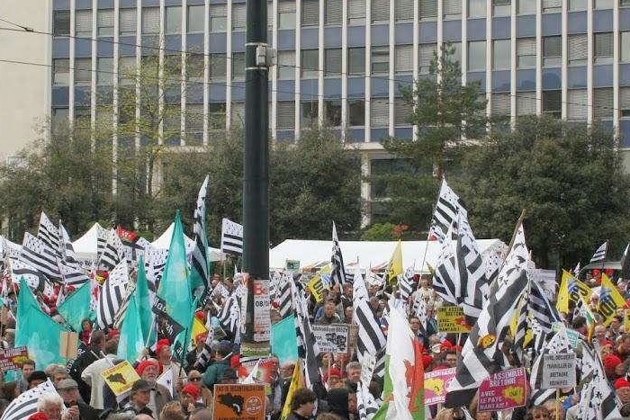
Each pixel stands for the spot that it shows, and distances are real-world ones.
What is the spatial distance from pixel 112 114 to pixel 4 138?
36.6 feet

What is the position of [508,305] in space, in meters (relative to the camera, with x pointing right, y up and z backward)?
(1.97, -0.97, -12.67)

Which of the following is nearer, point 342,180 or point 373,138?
point 342,180

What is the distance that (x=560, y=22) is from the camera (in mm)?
67527

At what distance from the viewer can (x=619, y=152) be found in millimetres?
57906

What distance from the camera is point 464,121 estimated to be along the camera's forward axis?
59.8 m

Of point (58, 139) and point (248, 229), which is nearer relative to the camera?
point (248, 229)

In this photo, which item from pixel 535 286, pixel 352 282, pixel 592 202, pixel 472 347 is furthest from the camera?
pixel 592 202

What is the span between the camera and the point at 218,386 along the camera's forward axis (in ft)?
28.6

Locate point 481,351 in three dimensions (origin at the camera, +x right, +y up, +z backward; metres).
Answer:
(1.52, -1.30, -11.37)

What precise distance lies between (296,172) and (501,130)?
363 inches

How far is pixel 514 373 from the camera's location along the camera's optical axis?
10.6m

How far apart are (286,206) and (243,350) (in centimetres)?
4118

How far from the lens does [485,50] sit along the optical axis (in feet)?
225

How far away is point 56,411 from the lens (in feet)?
32.6

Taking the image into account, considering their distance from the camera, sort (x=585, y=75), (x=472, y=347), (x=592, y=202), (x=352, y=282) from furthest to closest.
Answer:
(x=585, y=75), (x=592, y=202), (x=352, y=282), (x=472, y=347)

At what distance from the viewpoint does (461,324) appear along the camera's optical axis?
15.3 m

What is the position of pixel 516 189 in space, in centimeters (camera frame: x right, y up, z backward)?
(820, 84, -5071)

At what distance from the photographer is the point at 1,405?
11963 millimetres

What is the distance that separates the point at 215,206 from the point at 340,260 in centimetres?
2994

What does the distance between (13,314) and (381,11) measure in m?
49.9

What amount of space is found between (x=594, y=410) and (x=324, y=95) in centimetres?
6205

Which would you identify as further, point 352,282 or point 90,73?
point 90,73
